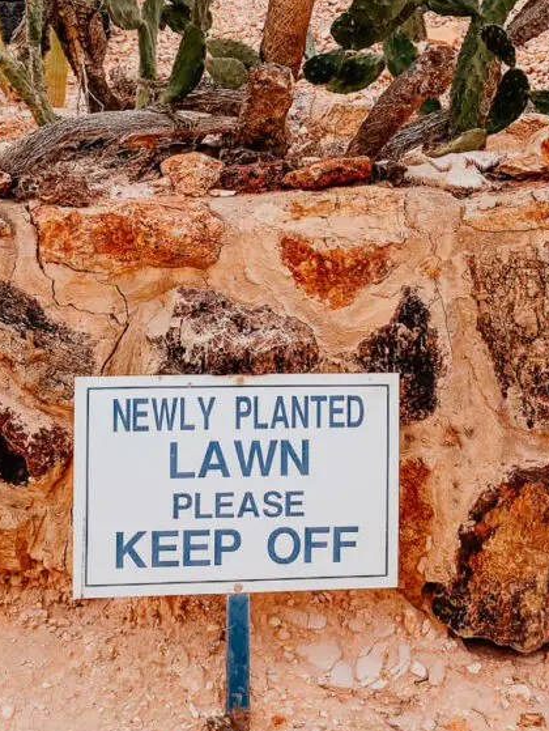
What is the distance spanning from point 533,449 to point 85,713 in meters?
0.90

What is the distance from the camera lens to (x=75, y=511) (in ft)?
5.19

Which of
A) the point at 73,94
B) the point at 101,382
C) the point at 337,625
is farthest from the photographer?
the point at 73,94

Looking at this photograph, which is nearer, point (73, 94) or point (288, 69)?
point (288, 69)

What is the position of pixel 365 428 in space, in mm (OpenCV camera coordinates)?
(148, 101, 1661)

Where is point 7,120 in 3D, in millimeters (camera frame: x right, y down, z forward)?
(-866, -790, 3142)

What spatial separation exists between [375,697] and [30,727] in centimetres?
58

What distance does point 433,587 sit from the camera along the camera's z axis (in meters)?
1.90

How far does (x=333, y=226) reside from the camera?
1.81 metres

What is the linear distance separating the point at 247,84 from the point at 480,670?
3.96 feet

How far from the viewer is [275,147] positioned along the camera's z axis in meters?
2.08

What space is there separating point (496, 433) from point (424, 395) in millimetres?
148

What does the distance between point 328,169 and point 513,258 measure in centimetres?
37

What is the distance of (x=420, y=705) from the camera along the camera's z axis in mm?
1749

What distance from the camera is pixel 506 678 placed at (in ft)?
5.93

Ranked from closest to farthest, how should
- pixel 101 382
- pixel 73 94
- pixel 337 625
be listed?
pixel 101 382, pixel 337 625, pixel 73 94

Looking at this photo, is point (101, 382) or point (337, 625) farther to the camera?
point (337, 625)

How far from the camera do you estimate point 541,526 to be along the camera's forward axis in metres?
1.82

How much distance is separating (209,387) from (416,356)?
41cm

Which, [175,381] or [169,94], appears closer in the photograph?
[175,381]

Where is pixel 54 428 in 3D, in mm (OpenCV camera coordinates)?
(-401, 114, 1819)

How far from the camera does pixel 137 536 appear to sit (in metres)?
1.61

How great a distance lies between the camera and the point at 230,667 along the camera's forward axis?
1668mm
